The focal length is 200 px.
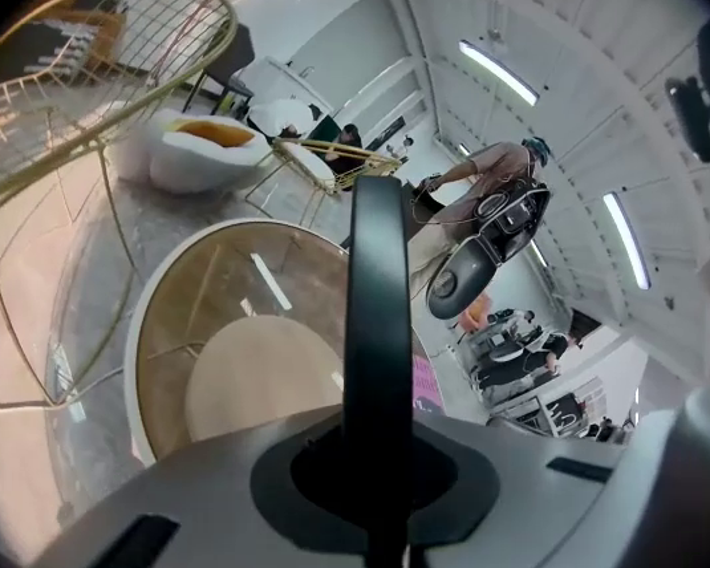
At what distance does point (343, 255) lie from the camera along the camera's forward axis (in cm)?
53.0

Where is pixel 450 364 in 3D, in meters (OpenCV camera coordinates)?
(1.147, 0.955, 2.136)

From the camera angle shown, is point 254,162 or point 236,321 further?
point 254,162

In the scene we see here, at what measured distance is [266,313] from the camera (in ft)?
1.772

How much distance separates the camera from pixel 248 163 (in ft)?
2.445

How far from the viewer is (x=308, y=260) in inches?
19.93

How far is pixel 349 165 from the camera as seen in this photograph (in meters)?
2.206

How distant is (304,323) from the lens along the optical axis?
0.607 meters

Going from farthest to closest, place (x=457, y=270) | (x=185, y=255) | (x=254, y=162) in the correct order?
(x=457, y=270) > (x=254, y=162) > (x=185, y=255)

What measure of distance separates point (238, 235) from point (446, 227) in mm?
1008

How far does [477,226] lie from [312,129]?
2812 mm

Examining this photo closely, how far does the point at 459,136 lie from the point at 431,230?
478.0 cm

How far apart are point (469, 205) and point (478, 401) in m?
2.569

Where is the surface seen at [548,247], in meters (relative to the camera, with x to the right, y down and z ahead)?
(4.242, -0.904, 3.333)

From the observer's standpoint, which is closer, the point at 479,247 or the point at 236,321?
the point at 236,321

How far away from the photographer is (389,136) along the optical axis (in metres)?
4.213

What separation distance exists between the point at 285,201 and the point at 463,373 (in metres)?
2.844

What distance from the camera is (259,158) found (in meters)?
0.822

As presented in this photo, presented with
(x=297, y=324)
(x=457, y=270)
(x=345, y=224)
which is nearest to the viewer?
(x=297, y=324)

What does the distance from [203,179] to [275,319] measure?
0.645 meters

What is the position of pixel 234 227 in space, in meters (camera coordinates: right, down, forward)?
(-0.197, -0.095, 0.300)

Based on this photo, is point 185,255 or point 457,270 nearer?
point 185,255

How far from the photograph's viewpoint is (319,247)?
0.496 metres
